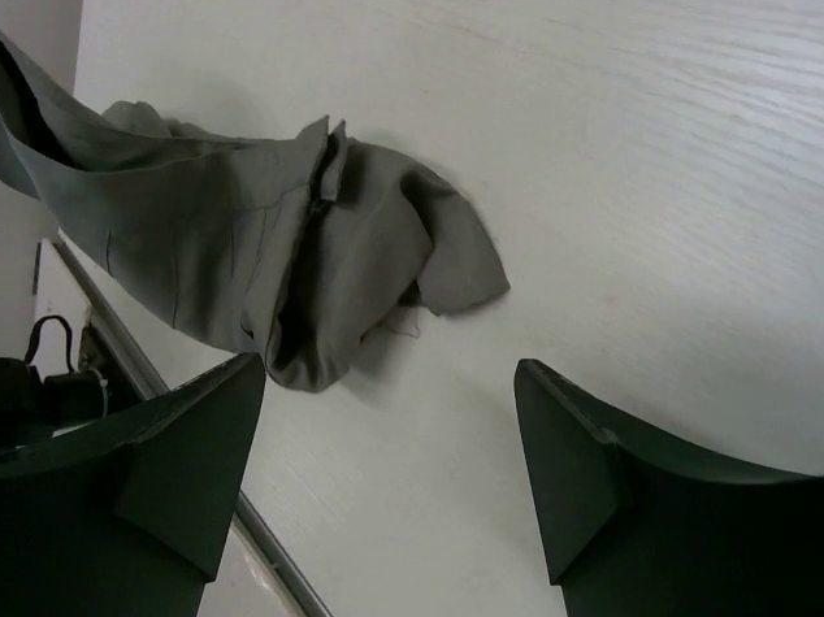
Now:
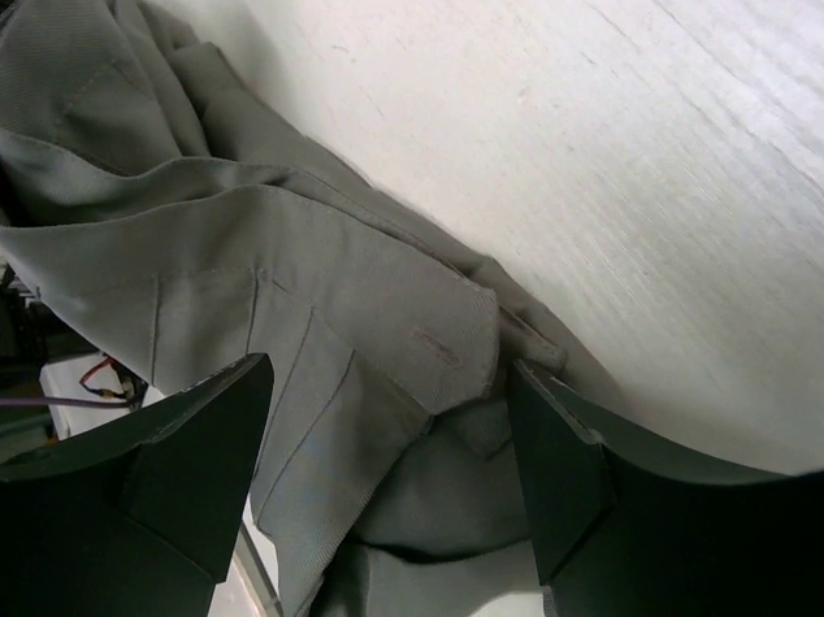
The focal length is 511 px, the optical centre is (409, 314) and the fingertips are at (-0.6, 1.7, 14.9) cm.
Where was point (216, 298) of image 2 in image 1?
[208, 233]
